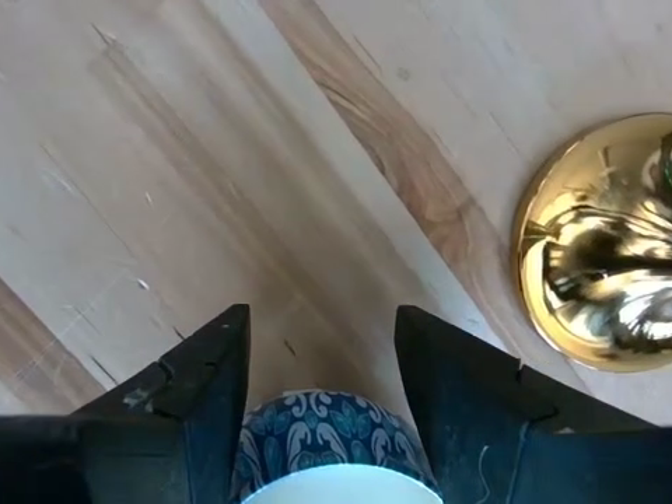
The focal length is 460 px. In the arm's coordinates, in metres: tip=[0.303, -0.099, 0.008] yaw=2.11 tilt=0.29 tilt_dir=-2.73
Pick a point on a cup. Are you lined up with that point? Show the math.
Cup: at (325, 448)
Spot straight below the gripper: (324, 330)
Error right in the picture ≈ -0.004 m
Error up in the picture ≈ -0.014 m
Picture right, in the arm's axes = (cos(yaw), sin(yaw)) = (cos(2.11), sin(2.11)) = (-0.513, 0.858)
Picture up, in the arm's axes = (-sin(yaw), cos(yaw)) = (-0.858, -0.513)
Move = error right × picture right + error up × picture up = -0.004 × (-0.513, 0.858) + (-0.014) × (-0.858, -0.513) = (0.014, 0.004) m
New position = tip + move = (0.303, -0.099) + (0.014, 0.004) = (0.317, -0.095) m
Length of the move = √(0.014² + 0.004²) = 0.015 m
Lined up (within 0.02 m)? 0.015 < 0.02, so yes
